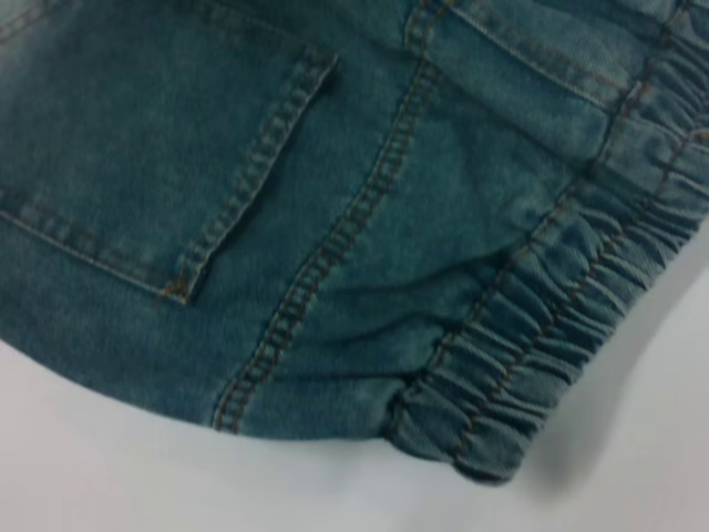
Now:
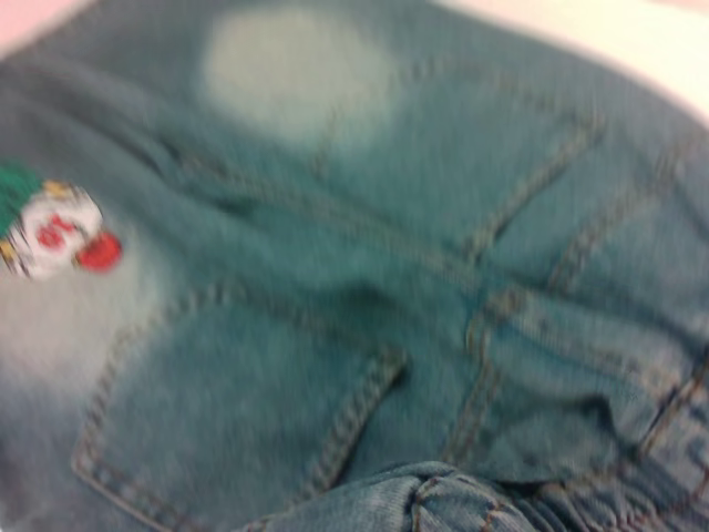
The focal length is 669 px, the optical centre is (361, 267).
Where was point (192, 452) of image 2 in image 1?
[96, 165]
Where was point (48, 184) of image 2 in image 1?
out of view
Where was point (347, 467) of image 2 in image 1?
[274, 179]
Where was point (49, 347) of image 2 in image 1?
out of view
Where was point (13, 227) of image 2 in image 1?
out of view
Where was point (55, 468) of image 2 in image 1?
out of view
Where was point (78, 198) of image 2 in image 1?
out of view
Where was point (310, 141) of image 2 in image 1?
out of view
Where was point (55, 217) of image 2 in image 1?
out of view
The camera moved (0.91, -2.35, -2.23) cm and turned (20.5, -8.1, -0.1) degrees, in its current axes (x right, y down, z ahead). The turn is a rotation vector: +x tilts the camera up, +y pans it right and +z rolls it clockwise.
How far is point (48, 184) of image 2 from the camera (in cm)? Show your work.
In image 1: out of view, so can't triangulate
Depth by eye ≈ 41.3 cm
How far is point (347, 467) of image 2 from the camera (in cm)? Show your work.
In image 1: (274, 179)
Lens distortion: small
Without the rotation = (274, 179) rotated by (-20.5, 8.1, 0.1) degrees = (369, 422)
Shift in y = 422 − 467 = -45 px
Pixels from centre = 422 − 267 = 155 px
Depth = (focal length × move down − pixels from centre × move ahead) / shift = (669 × (-2.35) − 155 × (-2.23)) / (-45) = (-1572.15 − (-345.65)) / (-45) = -1226.5 / (-45) = 27.3 cm
